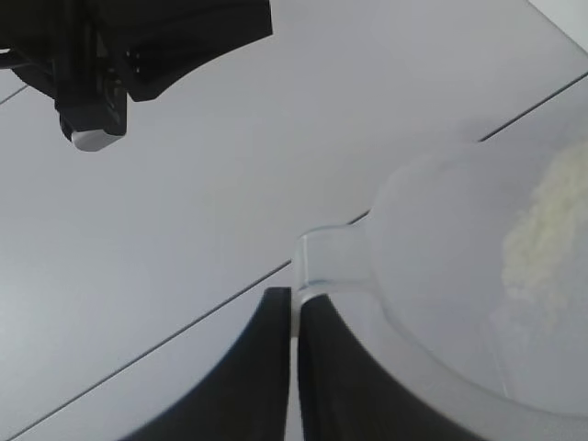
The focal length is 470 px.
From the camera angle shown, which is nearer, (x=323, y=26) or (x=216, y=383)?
(x=216, y=383)

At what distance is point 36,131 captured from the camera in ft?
1.83

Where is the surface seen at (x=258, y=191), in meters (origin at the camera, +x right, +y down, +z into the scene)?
(-0.040, -0.016, 0.463)

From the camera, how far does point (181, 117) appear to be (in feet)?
1.71

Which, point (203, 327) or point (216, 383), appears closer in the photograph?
point (216, 383)

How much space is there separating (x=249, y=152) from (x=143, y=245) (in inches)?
5.45

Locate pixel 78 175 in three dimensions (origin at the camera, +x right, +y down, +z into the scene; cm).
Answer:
(-24.0, -3.6, 51.8)

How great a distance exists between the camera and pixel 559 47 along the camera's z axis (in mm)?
449

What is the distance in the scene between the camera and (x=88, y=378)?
41.5 centimetres

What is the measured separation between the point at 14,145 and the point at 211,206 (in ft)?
0.89

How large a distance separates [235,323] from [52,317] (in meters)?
0.18

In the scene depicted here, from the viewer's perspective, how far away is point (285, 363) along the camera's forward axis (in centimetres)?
8.8

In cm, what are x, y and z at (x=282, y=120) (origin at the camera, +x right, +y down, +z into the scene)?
(-1.8, -9.1, 49.1)

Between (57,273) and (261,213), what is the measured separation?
0.21 m

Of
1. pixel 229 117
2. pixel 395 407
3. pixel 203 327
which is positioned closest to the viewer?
pixel 395 407

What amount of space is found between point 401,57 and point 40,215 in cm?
41.0

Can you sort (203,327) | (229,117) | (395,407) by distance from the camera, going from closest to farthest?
(395,407)
(203,327)
(229,117)

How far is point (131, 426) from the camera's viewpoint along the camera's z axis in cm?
38.8

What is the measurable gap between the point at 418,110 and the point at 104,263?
33.8cm

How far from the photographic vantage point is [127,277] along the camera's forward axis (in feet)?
1.48

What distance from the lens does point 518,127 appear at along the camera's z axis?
42.8cm

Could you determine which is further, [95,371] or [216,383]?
[95,371]

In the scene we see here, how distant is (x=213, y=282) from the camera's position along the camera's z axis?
0.43 meters
